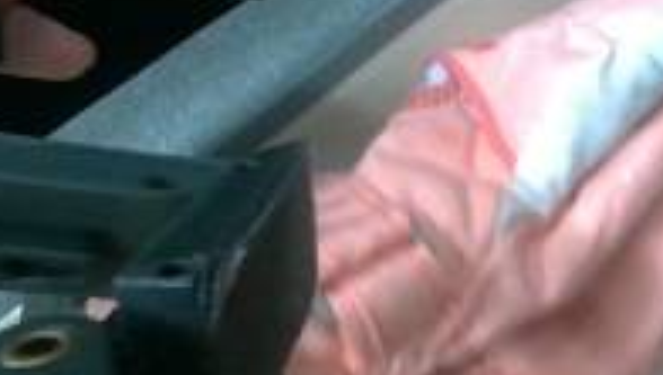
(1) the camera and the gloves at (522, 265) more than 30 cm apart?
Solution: nope
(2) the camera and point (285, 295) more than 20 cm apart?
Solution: nope
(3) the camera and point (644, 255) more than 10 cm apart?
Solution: yep
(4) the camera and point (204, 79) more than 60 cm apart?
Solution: yep
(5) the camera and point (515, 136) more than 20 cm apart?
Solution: nope
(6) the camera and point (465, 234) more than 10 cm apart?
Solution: yep
